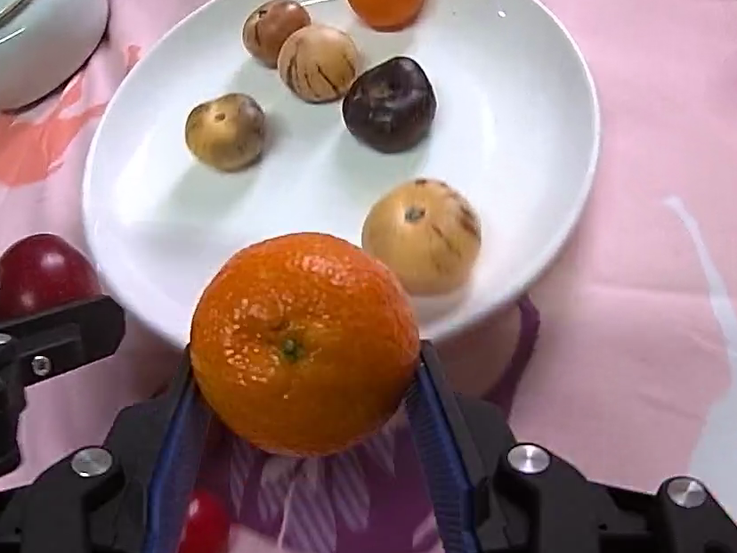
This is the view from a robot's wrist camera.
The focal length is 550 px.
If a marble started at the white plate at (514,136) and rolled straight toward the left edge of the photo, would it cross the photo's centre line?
yes
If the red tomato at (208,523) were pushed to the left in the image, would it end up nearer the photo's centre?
no
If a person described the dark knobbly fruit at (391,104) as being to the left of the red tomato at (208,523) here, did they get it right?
no
